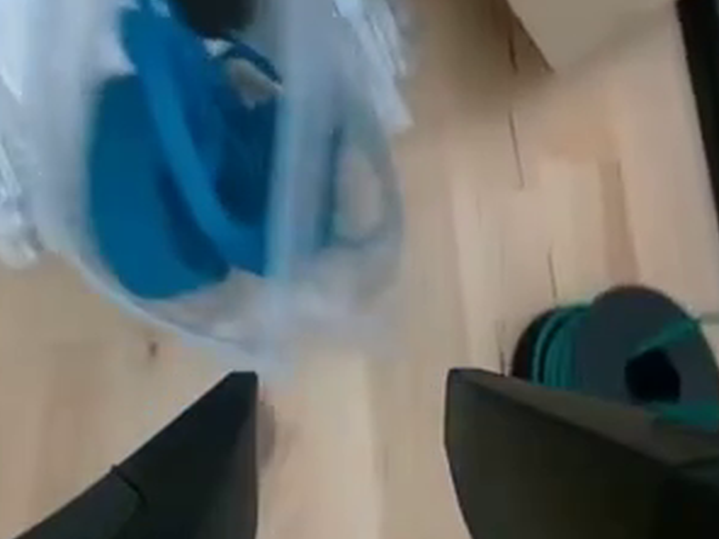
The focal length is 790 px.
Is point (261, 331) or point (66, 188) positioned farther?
point (261, 331)

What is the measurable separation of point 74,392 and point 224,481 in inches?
6.63

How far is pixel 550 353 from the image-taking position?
29.7 cm

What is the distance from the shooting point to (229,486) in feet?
0.248

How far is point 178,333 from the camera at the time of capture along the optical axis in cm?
24.3

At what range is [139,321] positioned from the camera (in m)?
0.238

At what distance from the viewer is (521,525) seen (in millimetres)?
85

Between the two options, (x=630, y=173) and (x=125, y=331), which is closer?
(x=125, y=331)

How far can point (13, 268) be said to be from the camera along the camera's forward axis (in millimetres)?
224

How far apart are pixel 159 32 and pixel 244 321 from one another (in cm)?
11.6

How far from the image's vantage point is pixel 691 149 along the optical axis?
373mm

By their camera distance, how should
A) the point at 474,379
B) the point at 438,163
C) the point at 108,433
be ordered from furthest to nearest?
1. the point at 438,163
2. the point at 108,433
3. the point at 474,379

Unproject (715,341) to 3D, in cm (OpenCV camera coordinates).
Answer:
(15.0, 3.1, 35.1)

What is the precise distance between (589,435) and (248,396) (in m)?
0.039

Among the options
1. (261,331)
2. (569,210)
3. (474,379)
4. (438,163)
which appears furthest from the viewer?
(569,210)

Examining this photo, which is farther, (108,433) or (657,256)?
(657,256)

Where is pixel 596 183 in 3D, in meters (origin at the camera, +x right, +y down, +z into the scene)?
(0.098, -0.036, 0.341)

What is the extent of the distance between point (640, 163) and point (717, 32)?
0.075m

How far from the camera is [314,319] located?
0.873 ft

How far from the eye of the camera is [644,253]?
0.344 m

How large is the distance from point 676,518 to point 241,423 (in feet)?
0.142

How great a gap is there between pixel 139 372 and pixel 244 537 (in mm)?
158

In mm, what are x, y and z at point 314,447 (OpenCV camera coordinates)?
(-15, 58, 256)
